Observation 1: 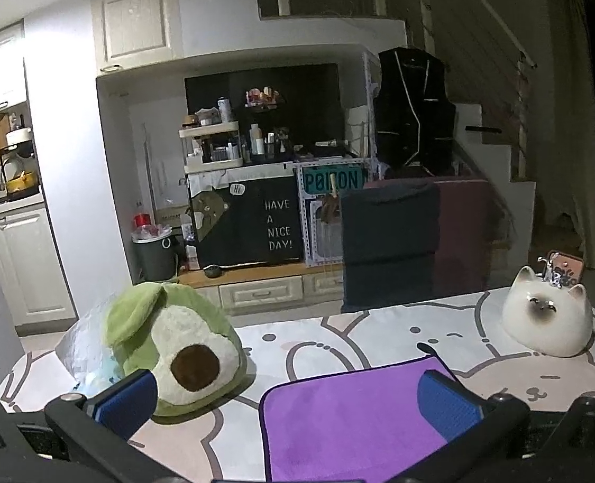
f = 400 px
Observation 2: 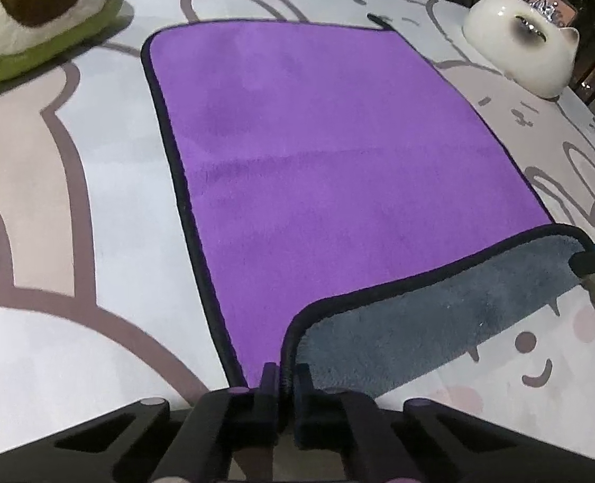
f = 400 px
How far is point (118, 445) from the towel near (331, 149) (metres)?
0.22 meters

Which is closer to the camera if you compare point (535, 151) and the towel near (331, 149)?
the towel near (331, 149)

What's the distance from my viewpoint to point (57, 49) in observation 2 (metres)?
0.24 meters

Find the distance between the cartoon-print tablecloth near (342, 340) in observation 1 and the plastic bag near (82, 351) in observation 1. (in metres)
0.42 meters

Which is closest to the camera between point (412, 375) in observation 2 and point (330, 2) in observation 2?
point (412, 375) in observation 2

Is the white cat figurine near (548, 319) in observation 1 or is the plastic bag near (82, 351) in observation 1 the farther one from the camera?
the white cat figurine

